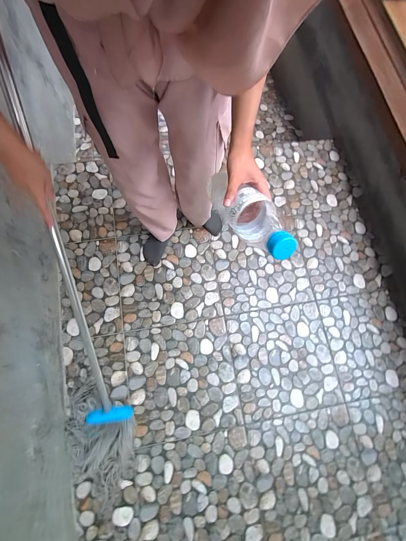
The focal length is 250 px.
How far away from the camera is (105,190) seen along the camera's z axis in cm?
111.8

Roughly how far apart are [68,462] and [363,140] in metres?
1.79

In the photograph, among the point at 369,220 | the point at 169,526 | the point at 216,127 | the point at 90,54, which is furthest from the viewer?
the point at 369,220

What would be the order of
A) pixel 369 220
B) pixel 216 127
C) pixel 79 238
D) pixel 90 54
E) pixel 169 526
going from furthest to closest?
pixel 369 220, pixel 79 238, pixel 169 526, pixel 216 127, pixel 90 54

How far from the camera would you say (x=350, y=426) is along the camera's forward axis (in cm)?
90.4

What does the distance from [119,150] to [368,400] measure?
1174mm

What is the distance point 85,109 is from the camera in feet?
1.55

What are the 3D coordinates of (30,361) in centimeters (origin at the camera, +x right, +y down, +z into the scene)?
(-51.4, 27.2, 74.0)

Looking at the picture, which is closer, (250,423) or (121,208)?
(250,423)

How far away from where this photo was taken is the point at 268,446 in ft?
2.90

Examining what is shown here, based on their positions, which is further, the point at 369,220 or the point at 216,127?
the point at 369,220

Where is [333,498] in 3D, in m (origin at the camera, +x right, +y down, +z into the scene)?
(0.440, 0.767, 0.837)

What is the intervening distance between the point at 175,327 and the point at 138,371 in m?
0.21

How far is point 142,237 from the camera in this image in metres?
1.08

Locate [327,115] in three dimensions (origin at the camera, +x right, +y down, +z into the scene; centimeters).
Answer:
(67.8, -84.5, 135.0)

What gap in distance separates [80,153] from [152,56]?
130.9 centimetres

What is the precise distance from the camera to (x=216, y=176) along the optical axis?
444 mm

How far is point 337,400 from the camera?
932 mm

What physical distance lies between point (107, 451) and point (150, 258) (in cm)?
69.2

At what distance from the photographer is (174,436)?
2.850ft

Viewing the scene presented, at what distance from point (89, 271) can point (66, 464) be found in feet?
2.17

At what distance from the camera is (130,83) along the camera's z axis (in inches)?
14.28
